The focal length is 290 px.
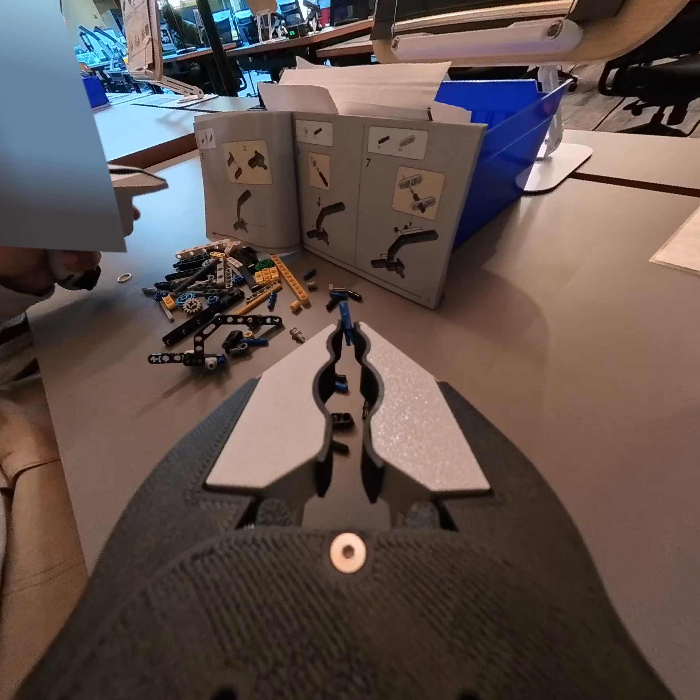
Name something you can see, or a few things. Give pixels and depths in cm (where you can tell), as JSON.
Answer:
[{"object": "small blue pin", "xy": [345, 317]}, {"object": "monitor stand", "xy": [556, 159], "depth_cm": 40.4}, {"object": "blue bin", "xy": [504, 151], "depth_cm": 26.0}, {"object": "open instruction booklet", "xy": [333, 197], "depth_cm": 28.0}]

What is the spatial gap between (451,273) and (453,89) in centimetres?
24.9

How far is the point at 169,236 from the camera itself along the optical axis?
42.8cm

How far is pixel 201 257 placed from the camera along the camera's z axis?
35.9cm

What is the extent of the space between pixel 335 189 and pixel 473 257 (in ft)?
0.493

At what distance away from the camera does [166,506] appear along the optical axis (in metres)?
0.060

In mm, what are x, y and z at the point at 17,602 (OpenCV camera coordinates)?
(-195, 149, 172)

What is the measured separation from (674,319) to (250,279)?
0.358 meters

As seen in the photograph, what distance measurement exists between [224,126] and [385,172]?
0.193 m

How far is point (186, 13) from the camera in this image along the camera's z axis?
384.7cm

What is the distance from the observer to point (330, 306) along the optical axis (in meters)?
0.272

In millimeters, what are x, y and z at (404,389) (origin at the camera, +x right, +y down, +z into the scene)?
(17, 12, 91)

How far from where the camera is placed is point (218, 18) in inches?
141.83

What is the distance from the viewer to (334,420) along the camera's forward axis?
0.629ft

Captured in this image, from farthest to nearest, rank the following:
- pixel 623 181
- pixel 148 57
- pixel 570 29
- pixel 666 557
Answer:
pixel 148 57, pixel 623 181, pixel 570 29, pixel 666 557

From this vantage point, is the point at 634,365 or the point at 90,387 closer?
the point at 634,365

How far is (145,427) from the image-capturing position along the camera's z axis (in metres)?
0.218

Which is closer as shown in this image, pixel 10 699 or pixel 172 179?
pixel 10 699
